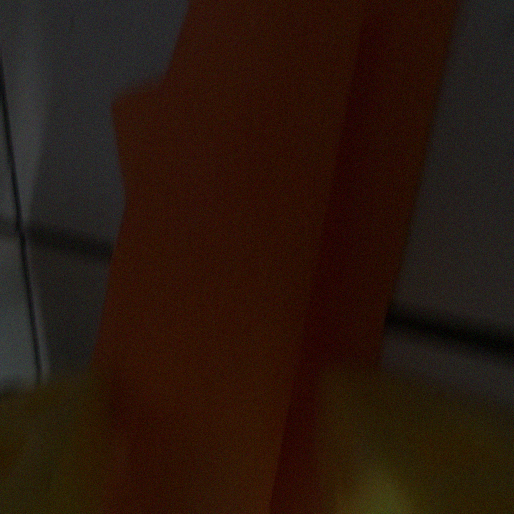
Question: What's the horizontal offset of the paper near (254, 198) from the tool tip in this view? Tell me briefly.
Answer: Best guess: 0.6 cm to the right.

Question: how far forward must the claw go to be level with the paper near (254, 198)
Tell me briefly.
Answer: Around 0.5 cm to go.

